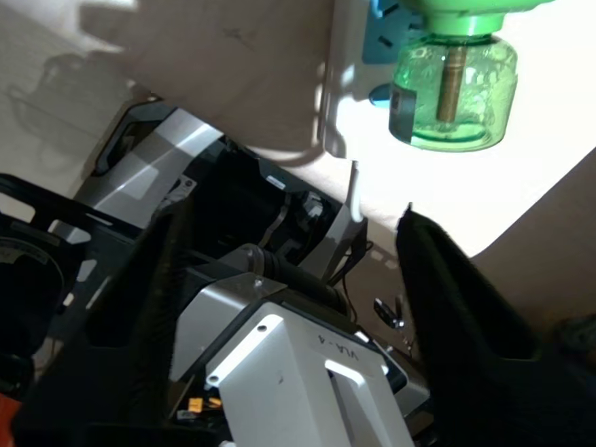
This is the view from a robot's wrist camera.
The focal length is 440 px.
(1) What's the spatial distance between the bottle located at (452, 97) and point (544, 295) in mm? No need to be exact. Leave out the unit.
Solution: 1385
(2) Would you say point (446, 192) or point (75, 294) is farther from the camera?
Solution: point (75, 294)
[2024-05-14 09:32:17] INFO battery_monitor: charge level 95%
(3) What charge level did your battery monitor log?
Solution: The battery monitor logged a charge level of 95%.
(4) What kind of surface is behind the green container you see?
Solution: A bright white, flat surface
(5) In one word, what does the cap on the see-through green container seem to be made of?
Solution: Plastic
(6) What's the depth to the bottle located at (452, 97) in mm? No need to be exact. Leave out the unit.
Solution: 171
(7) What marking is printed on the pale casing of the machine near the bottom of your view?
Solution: It is marked with the dark lettering "VLA-4".
